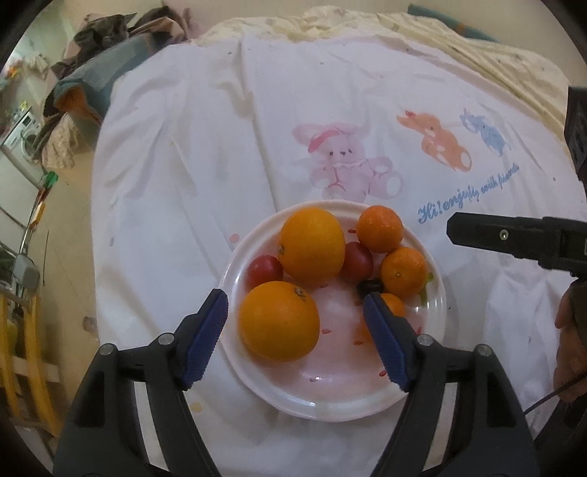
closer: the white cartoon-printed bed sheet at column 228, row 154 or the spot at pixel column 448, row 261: The spot at pixel column 448, row 261
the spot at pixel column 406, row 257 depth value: 17 centimetres
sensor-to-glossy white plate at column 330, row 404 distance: 14 centimetres
